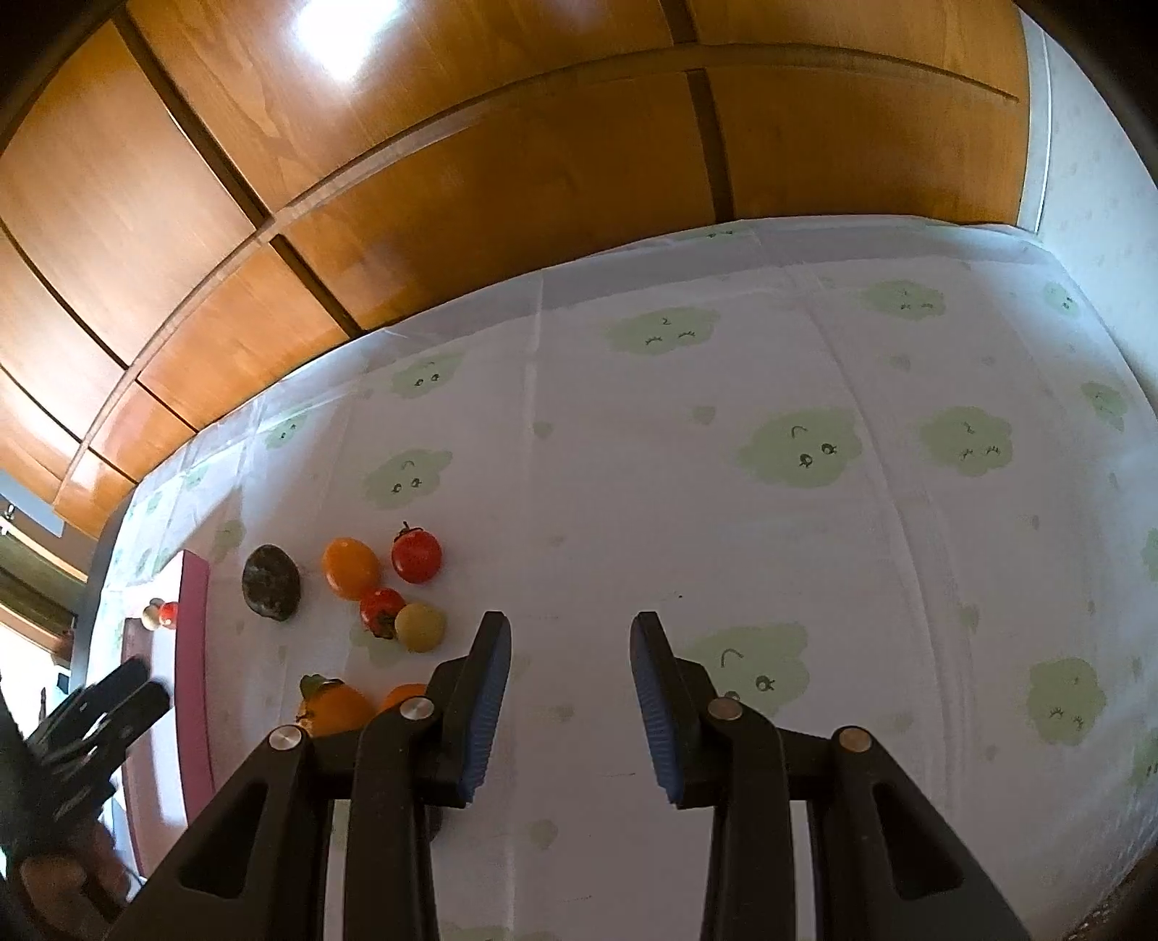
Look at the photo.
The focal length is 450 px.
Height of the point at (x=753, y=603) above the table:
0 inches
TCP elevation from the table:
3 inches
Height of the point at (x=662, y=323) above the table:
0 inches
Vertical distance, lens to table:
8 inches
